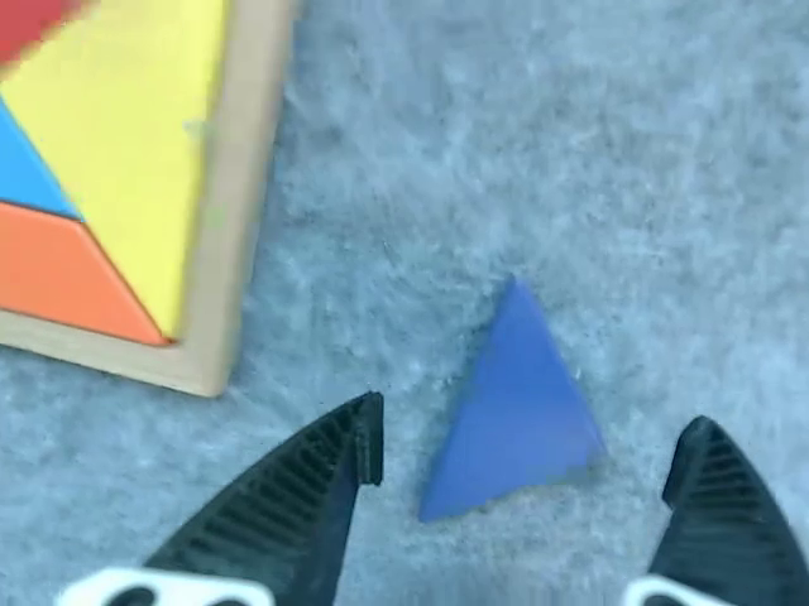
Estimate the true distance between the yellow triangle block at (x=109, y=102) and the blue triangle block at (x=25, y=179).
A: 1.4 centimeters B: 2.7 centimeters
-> B
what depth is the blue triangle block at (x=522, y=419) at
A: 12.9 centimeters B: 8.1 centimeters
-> A
